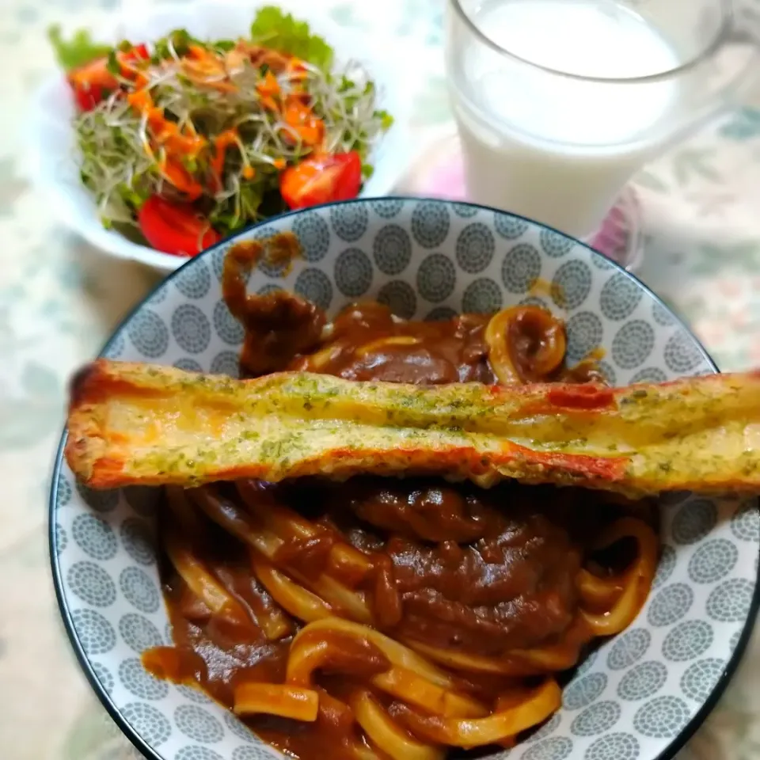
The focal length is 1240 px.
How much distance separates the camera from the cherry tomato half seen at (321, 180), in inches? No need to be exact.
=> 17 in
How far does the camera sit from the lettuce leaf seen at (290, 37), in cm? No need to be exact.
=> 48 cm
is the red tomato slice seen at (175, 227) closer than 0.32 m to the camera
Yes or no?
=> No
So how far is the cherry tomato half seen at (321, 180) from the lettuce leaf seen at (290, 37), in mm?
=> 75 mm
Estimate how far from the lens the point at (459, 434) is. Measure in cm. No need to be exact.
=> 33 cm
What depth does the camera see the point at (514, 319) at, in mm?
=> 364 mm
